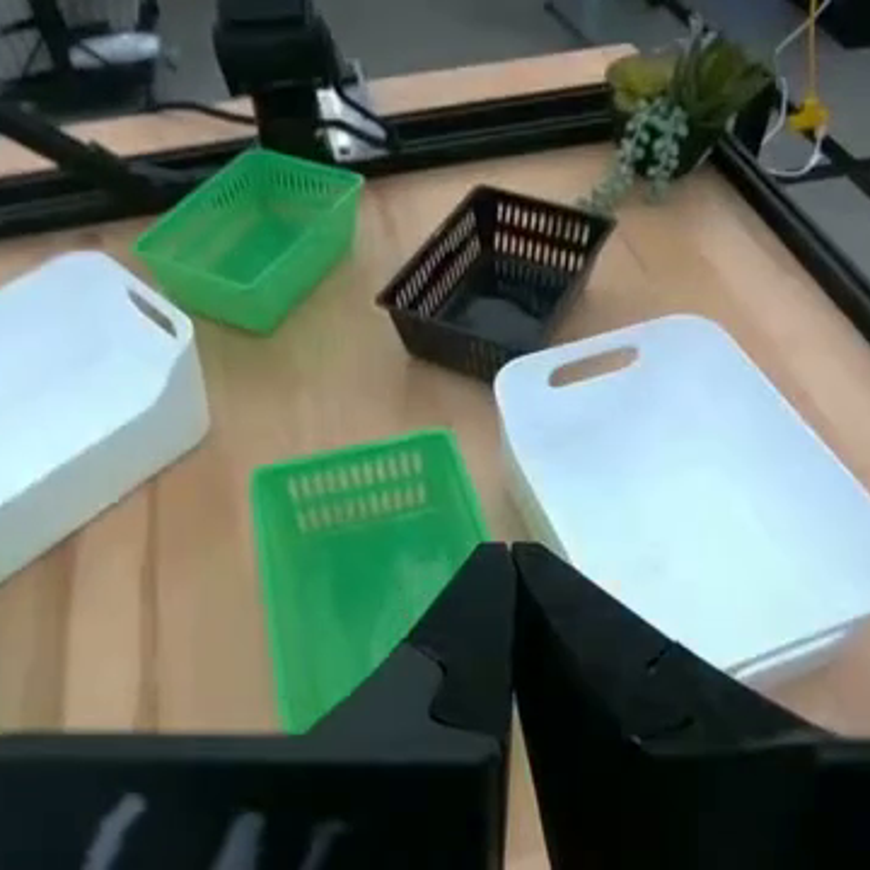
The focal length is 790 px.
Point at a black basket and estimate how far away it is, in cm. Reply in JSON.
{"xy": [479, 298], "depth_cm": 57.6}
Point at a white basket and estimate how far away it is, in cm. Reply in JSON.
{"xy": [1, 424], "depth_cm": 50.5}
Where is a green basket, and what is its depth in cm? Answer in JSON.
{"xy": [242, 250], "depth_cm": 61.8}
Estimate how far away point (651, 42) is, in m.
2.465
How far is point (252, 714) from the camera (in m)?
0.378
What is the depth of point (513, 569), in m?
0.095
